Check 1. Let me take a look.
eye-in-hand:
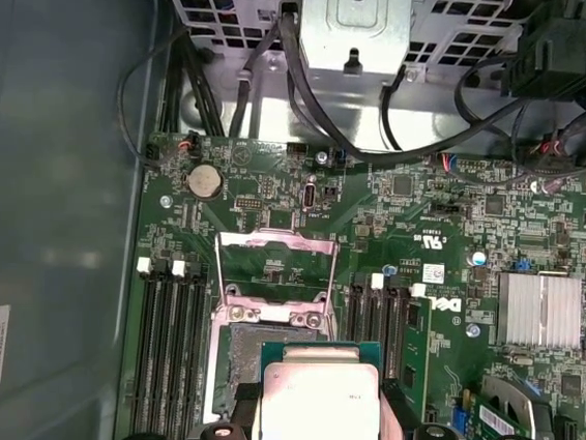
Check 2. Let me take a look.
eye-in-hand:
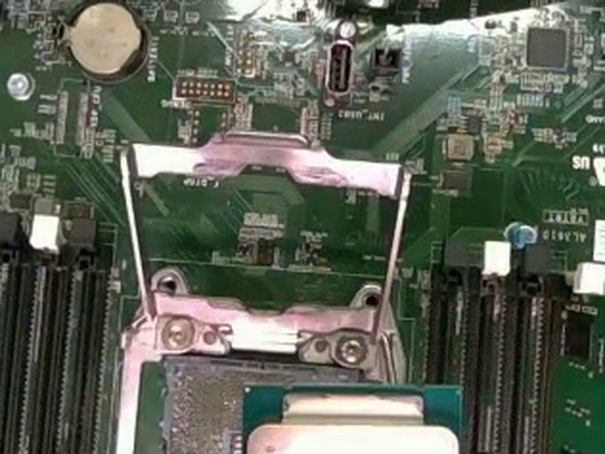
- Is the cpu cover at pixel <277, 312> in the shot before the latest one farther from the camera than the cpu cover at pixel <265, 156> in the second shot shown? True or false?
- True
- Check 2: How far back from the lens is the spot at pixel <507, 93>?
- 21.0 cm
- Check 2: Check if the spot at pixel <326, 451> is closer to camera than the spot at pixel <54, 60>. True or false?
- True
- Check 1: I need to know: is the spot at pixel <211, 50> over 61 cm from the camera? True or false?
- False
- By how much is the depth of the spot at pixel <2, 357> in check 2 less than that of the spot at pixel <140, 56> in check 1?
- 3.9 cm
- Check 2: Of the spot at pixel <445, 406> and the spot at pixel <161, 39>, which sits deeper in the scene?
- The spot at pixel <161, 39>
